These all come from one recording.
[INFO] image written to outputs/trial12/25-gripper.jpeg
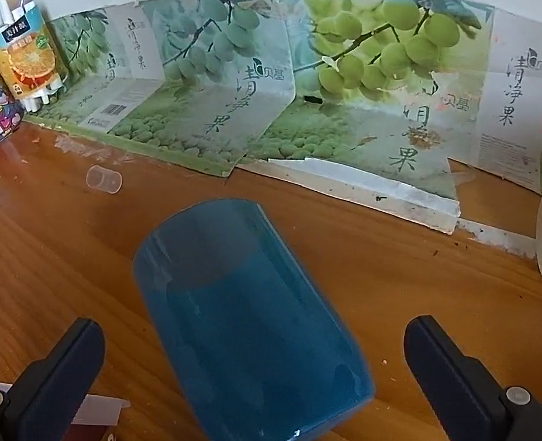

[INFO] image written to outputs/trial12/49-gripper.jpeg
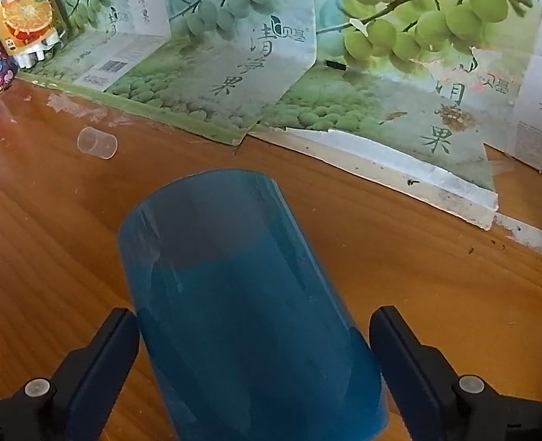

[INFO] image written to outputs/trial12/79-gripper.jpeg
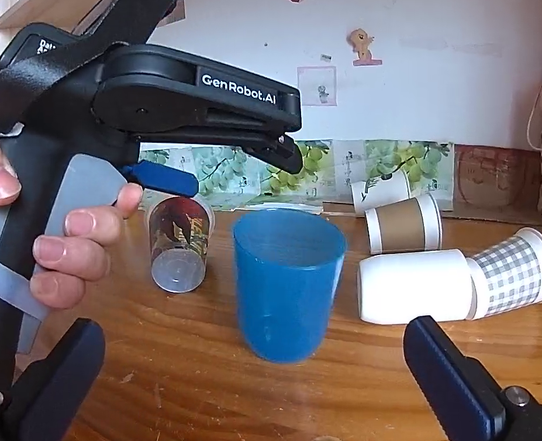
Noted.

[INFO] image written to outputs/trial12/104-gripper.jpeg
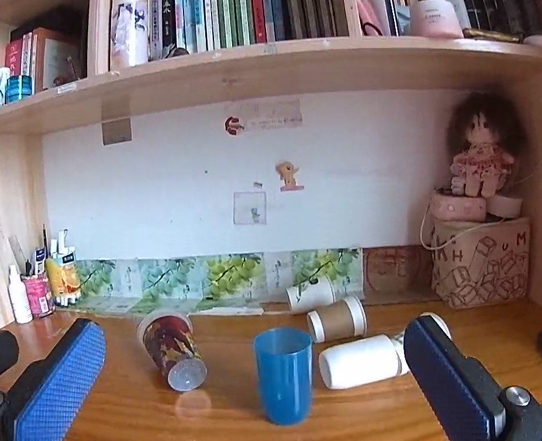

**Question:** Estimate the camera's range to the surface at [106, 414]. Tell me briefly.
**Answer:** 14.9in, roughly.

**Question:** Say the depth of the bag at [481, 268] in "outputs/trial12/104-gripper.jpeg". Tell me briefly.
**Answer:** 23.6in, roughly.

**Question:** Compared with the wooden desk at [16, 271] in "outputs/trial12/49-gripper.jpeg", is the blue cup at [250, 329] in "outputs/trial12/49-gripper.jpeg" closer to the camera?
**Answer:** Yes.

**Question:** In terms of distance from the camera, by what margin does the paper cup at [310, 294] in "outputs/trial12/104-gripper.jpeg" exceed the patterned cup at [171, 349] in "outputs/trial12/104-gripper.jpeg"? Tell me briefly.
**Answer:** That's about 8.8in.

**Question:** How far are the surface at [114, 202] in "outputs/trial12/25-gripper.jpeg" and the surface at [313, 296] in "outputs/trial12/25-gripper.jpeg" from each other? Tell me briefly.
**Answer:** approx 7.3in

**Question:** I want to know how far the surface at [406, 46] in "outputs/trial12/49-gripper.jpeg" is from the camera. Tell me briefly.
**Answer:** I'd estimate 8.3in.

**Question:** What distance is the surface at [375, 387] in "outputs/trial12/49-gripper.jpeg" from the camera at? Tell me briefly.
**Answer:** About 3.7in.

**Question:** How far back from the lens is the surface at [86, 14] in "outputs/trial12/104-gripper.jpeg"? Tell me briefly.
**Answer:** The depth is 27.1in.

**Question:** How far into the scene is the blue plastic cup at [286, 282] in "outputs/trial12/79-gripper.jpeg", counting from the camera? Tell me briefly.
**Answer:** Looks like 8.2in.

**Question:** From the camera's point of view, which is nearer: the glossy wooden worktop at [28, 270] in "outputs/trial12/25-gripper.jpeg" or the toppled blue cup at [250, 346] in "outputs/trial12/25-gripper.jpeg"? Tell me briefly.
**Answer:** The toppled blue cup is closer.

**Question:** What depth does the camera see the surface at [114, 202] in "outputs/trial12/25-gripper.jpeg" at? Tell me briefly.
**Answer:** The depth is 9.9in.

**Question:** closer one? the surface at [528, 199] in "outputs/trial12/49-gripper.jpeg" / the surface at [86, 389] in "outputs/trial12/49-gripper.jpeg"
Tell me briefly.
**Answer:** Closer: the surface at [86, 389] in "outputs/trial12/49-gripper.jpeg"

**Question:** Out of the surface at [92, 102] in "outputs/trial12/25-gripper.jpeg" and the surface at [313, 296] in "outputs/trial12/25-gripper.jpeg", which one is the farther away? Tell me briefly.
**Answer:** The surface at [92, 102] in "outputs/trial12/25-gripper.jpeg" is deeper.

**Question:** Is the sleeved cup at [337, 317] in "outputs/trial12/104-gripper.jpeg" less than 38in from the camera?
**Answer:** Yes.

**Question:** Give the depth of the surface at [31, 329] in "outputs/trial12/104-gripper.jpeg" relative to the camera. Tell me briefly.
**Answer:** Approximately 24.7in.

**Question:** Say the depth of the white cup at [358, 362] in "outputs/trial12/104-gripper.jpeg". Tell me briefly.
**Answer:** Depth: 16.3in.

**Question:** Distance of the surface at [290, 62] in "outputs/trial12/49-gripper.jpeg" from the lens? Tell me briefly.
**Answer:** That's 10.3in.

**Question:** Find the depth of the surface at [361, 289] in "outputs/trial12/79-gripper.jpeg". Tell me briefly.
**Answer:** About 10.8in.

